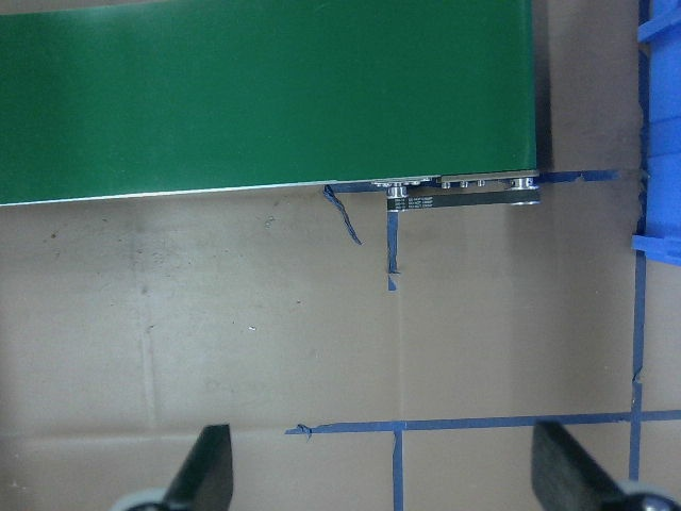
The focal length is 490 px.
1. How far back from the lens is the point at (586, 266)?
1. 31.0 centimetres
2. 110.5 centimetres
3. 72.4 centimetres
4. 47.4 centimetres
4
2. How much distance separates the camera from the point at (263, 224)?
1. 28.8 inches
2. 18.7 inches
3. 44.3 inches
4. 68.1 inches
2
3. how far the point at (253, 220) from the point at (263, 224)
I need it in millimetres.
10 millimetres
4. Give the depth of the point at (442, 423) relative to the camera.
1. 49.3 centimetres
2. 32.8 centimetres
1
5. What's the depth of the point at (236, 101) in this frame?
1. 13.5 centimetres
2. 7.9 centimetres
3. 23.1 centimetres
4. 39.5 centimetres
4
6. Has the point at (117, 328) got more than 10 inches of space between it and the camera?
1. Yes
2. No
1
